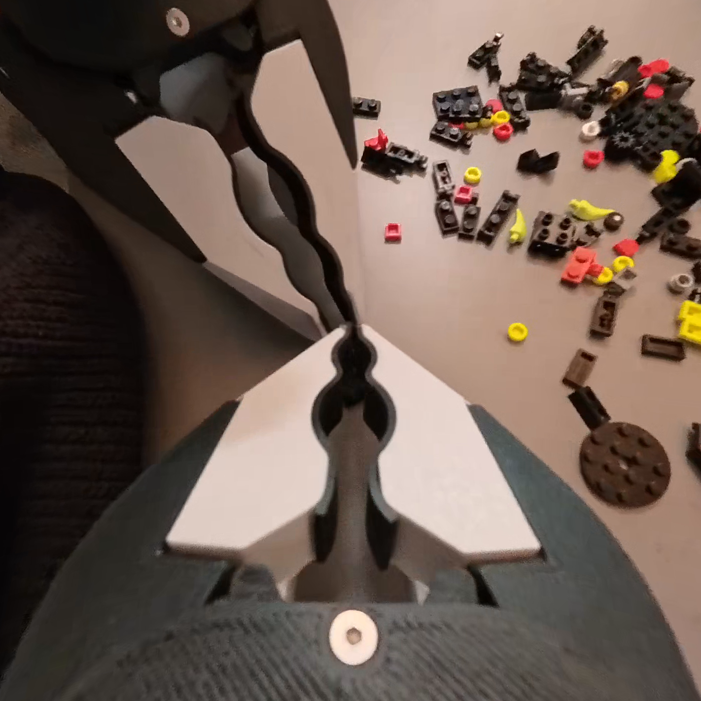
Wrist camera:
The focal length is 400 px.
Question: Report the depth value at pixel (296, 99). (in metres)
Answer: 0.131 m

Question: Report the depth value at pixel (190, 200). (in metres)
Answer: 0.127 m

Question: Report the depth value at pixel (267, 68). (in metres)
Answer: 0.125 m

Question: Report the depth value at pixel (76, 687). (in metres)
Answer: 0.045 m

